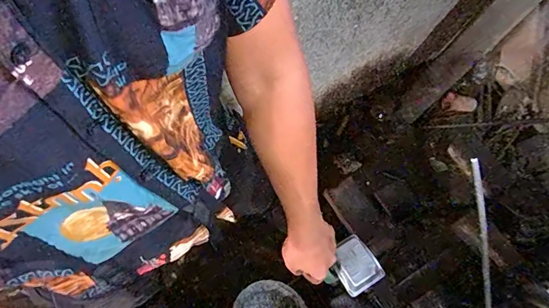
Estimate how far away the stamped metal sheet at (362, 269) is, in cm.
68.4
